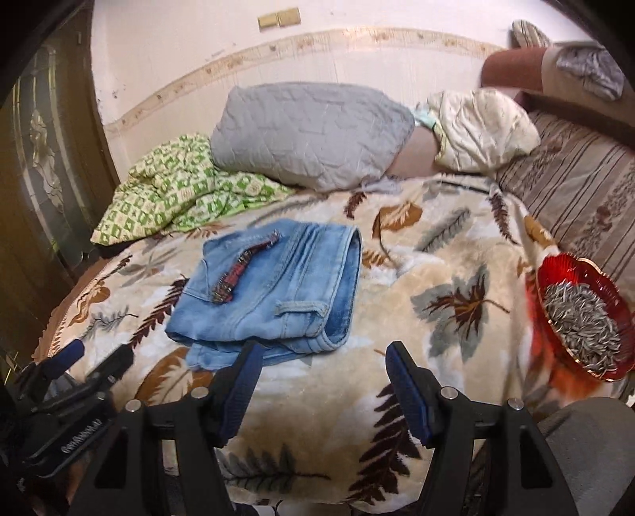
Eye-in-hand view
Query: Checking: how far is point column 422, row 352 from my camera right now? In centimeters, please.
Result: 23.0 cm.
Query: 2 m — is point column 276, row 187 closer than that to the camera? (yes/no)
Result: yes
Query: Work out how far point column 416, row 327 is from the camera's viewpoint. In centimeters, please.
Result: Depth: 25.7 cm.
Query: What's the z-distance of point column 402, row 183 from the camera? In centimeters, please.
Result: Looks like 60.4 cm.
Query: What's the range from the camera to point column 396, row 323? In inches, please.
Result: 10.5 in.
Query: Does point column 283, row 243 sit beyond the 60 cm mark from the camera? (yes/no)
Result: no
